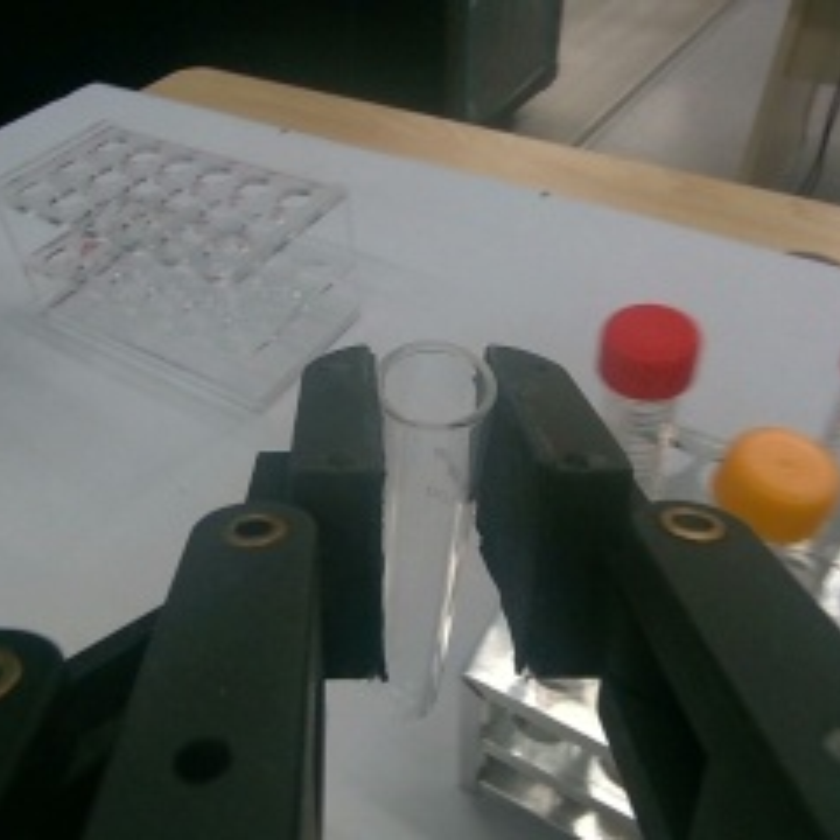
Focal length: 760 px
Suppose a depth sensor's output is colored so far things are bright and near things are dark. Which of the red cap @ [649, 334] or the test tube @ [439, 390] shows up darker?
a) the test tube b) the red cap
a)
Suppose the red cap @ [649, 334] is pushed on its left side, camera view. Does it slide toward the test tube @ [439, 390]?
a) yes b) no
b)
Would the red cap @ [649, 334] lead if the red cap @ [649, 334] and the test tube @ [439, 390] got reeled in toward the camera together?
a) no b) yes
a)
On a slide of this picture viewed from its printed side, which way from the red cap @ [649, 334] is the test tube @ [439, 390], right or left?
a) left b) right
a)
